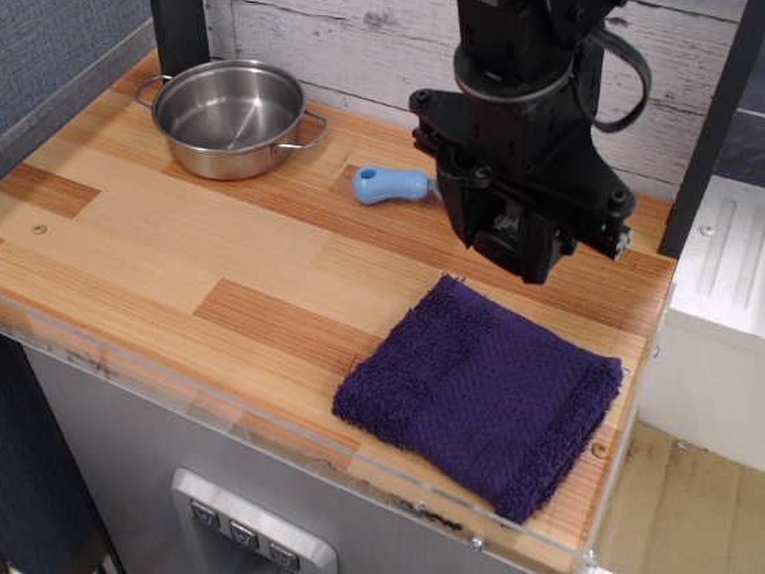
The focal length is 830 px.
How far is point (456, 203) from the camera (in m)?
0.353
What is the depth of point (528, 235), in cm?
32.6
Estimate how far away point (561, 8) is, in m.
0.243
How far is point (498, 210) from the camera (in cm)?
37.8
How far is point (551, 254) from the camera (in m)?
0.324
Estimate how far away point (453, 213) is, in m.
0.362
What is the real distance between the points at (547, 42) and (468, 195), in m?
0.095
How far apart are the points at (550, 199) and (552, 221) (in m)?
0.009
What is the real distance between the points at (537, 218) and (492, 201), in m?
0.055
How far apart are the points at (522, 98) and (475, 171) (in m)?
0.073
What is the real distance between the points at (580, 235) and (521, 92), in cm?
7.3
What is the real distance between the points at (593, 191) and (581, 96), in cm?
3.6
